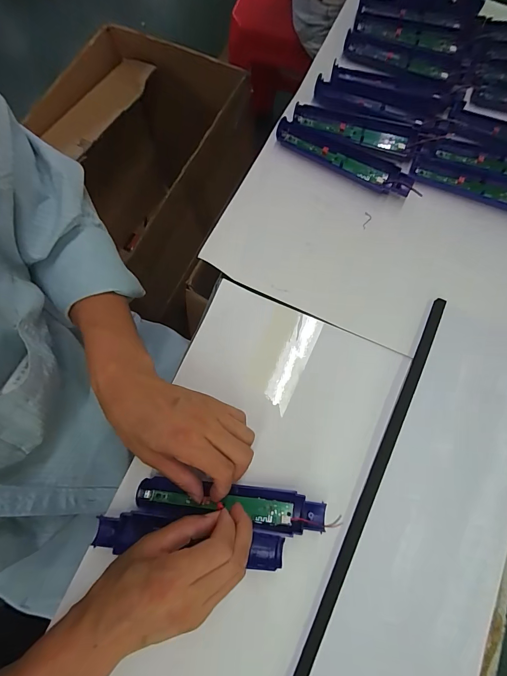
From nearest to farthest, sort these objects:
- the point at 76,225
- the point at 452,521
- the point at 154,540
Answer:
the point at 154,540 → the point at 452,521 → the point at 76,225

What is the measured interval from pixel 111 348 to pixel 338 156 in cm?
34.9

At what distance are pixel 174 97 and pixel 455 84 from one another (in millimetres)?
761

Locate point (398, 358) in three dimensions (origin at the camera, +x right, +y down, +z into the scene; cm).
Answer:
(16.0, 2.8, 35.2)

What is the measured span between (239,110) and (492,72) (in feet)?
1.779

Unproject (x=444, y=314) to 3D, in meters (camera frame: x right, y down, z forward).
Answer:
(0.216, -0.021, 0.364)

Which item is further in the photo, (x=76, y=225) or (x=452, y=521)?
(x=76, y=225)

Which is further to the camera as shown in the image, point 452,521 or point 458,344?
point 458,344

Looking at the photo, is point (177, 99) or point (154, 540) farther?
point (177, 99)

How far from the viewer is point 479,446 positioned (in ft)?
1.030

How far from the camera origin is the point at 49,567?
0.416 metres

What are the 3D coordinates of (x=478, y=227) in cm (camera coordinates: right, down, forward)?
(27.5, -12.7, 40.2)

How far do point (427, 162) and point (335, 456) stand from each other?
376 mm

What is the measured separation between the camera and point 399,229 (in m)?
0.405

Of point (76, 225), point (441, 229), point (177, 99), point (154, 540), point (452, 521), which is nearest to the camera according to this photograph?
point (154, 540)

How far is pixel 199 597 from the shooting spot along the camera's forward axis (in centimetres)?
22.7

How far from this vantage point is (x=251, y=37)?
3.300 feet

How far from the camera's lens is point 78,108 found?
2.890ft

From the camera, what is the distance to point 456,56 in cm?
47.6

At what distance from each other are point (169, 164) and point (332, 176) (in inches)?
35.05

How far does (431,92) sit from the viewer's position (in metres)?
0.462

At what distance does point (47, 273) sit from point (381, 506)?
1.299 feet

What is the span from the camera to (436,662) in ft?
0.828
